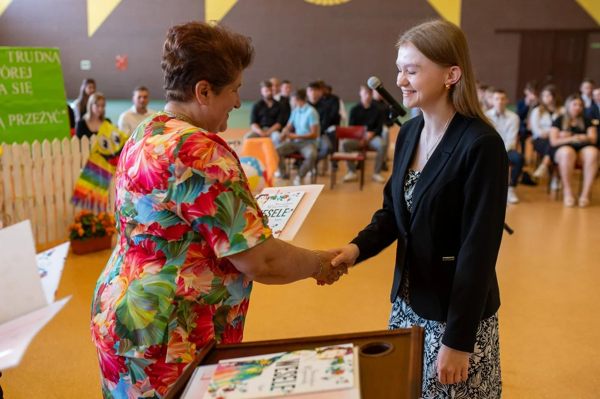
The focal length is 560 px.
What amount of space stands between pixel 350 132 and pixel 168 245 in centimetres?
801

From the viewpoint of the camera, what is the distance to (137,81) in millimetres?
15648

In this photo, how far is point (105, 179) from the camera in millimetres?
5449

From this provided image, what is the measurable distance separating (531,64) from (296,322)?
12725 mm

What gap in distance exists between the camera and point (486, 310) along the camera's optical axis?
1.59 metres

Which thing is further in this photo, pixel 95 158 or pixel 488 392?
pixel 95 158

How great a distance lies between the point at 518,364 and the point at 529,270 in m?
1.70

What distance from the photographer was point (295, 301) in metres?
4.04

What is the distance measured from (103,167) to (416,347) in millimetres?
4867

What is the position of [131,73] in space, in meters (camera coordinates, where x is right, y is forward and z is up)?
(-4.68, 15.63, 3.47)

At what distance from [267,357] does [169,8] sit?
627 inches

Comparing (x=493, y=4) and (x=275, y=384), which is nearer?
(x=275, y=384)

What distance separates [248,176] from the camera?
6.16 metres

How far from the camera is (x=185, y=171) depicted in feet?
3.94

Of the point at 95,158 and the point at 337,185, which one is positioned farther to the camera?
the point at 337,185

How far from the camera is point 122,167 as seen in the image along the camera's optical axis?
135 centimetres

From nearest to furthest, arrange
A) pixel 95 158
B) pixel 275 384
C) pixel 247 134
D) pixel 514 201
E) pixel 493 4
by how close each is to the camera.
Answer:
pixel 275 384 → pixel 95 158 → pixel 514 201 → pixel 247 134 → pixel 493 4

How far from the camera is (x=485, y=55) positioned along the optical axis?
14289 mm

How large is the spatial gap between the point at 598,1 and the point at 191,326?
51.1 feet

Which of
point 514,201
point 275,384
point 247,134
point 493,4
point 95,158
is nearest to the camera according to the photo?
point 275,384

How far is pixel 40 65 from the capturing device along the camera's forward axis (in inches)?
206

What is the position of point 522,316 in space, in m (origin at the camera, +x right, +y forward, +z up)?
(1.49, 3.77, -0.78)

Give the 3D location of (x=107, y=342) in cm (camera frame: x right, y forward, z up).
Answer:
(-46, 134, -34)
